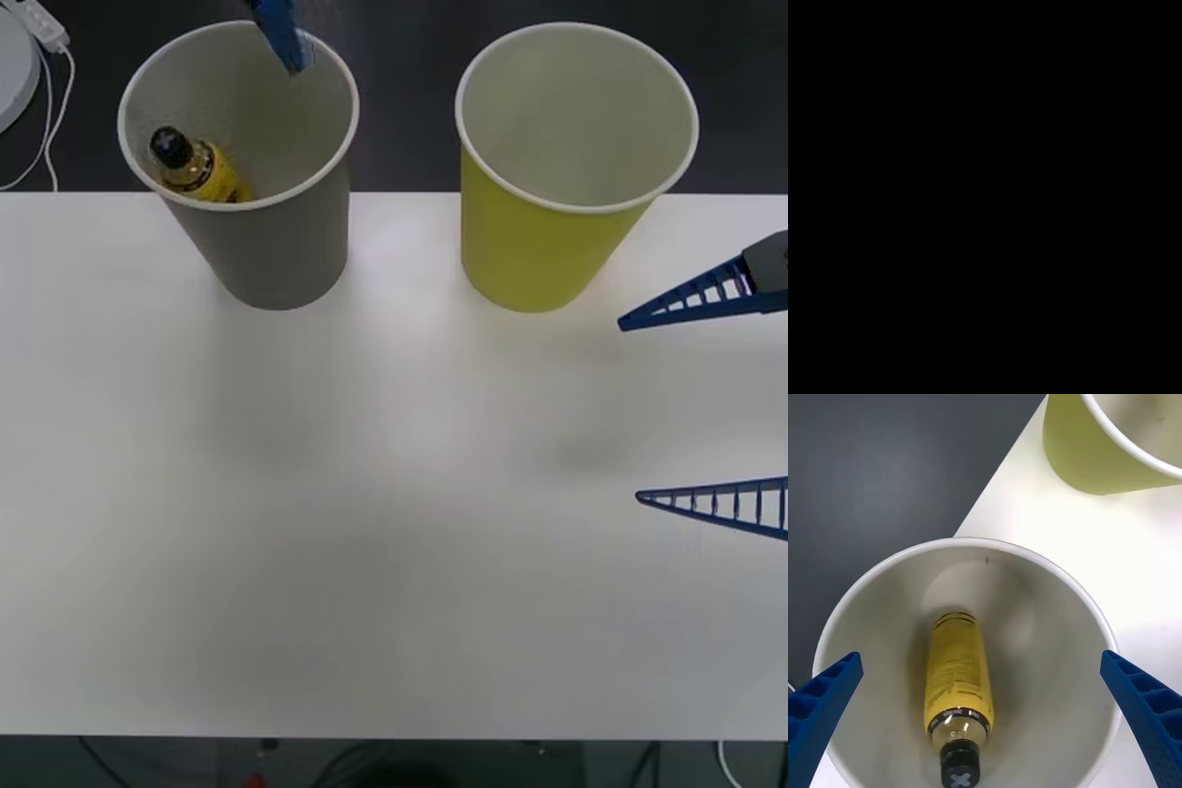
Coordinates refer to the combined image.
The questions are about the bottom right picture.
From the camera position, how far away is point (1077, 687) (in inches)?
10.84

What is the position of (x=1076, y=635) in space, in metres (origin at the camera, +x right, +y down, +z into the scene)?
(0.076, 0.037, 0.272)

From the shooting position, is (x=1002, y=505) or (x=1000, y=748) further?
(x=1002, y=505)

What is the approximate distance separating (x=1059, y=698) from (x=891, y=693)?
0.522 ft

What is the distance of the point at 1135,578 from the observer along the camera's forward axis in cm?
43.9

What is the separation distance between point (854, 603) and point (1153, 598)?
0.391 m

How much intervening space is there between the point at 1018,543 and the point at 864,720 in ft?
0.909

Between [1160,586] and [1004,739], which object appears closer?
[1004,739]

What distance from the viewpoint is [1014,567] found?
0.418 metres

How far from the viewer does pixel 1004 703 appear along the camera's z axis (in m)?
0.377

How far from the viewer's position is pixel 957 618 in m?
0.407

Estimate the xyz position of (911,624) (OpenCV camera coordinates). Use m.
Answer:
(-0.092, 0.041, 0.407)

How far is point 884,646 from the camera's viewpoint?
325mm

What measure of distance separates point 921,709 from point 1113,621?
27.7 cm

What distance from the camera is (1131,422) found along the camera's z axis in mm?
389

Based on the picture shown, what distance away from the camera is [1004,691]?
0.402 m

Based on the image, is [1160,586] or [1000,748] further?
[1160,586]
